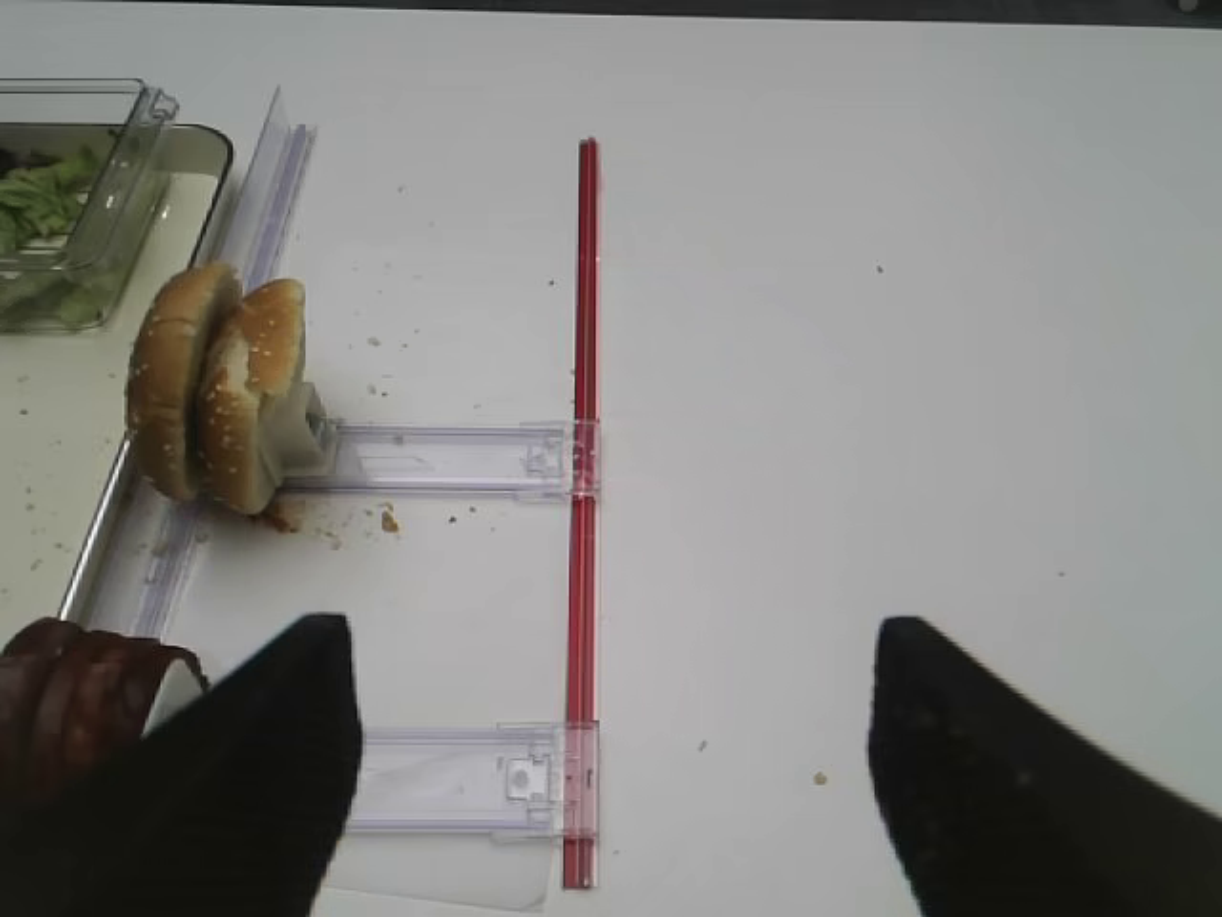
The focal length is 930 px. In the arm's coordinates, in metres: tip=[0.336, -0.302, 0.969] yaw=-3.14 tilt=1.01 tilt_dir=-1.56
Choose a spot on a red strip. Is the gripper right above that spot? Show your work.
Red strip: at (579, 851)
Spot straight below the gripper: below the image
Offset right in the image ~ -0.013 m
Offset up in the image ~ 0.028 m
Image right, in the arm's axes = (cos(yaw), sin(yaw)) = (cos(-3.14), sin(-3.14)) = (-1.000, -0.002)
Image up, in the arm's axes = (-sin(yaw), cos(yaw)) = (0.002, -1.000)
Move = offset right * image right + offset up * image up = -0.013 * (-1.000, -0.002) + 0.028 * (0.002, -1.000) = (0.013, -0.028) m
Goal = tip + move = (0.336, -0.302) + (0.013, -0.028) = (0.349, -0.330) m
Distance to move = sqrt(0.013**2 + (-0.028)**2) = 0.031 m
Lined up (within 0.02 m)? 0.031 >= 0.02, so no
